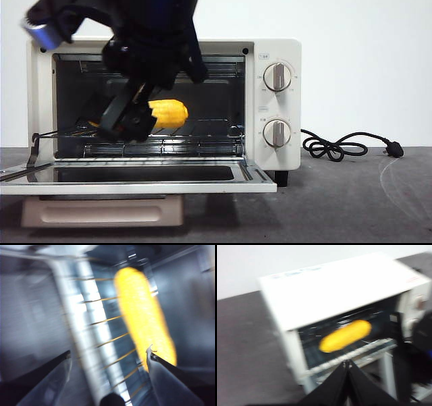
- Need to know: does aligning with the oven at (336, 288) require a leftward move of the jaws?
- yes
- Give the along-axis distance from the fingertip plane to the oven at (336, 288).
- roughly 12.8 inches
